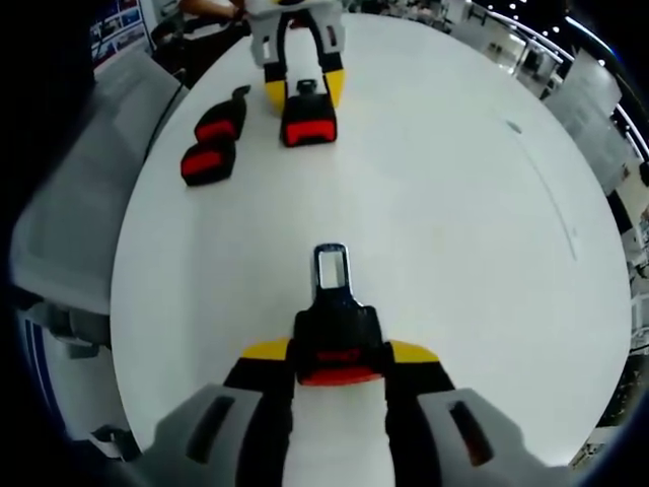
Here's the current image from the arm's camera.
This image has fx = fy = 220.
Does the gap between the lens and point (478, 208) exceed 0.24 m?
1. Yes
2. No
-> 2
